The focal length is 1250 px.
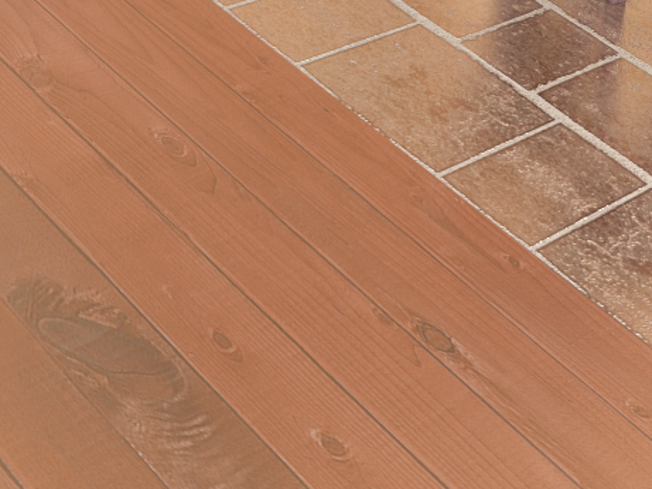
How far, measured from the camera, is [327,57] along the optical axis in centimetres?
316

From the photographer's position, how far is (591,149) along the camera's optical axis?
117 inches

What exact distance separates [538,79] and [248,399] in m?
1.32

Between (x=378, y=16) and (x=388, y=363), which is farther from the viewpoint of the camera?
(x=378, y=16)

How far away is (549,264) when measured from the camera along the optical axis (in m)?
2.63

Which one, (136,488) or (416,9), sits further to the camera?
(416,9)

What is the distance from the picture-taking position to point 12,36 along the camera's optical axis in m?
3.09

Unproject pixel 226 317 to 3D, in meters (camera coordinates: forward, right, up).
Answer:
(2.44, -0.19, -0.14)

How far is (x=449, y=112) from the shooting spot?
119 inches

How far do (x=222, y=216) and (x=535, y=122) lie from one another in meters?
0.85

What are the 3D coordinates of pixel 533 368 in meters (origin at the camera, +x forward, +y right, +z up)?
(2.40, 0.40, -0.24)

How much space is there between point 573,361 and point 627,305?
22 centimetres

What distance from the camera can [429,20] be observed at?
3.34 m

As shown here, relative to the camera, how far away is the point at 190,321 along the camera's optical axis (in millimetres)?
2423

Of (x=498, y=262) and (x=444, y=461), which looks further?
(x=498, y=262)

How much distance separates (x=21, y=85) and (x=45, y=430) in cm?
103

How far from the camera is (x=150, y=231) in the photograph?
2.61 metres

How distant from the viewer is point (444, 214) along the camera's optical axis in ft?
8.96

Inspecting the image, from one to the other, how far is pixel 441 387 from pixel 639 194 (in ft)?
2.66

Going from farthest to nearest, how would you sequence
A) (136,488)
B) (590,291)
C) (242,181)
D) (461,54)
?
(461,54)
(242,181)
(590,291)
(136,488)

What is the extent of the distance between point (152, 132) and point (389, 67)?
648mm

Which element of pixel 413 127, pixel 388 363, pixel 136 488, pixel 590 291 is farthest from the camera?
pixel 413 127

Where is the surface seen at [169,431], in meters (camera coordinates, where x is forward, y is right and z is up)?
(2.22, -0.27, -0.32)
